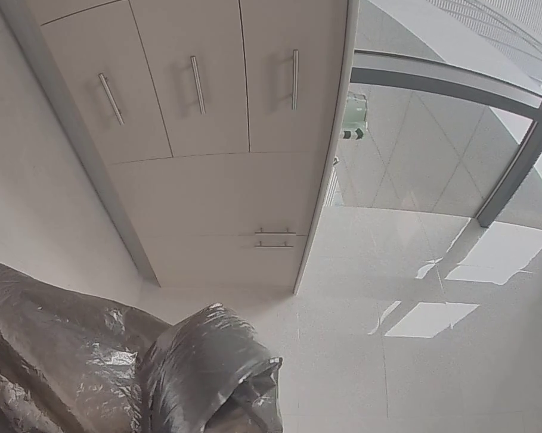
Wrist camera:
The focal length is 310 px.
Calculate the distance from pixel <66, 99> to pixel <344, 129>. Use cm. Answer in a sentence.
The straight-line distance between pixel <66, 99> and pixel <344, 129> is 95.3 cm.

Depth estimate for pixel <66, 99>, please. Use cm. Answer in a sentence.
Pixel <66, 99> appears at a camera distance of 76.3 cm.

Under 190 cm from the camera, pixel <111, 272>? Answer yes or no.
Yes

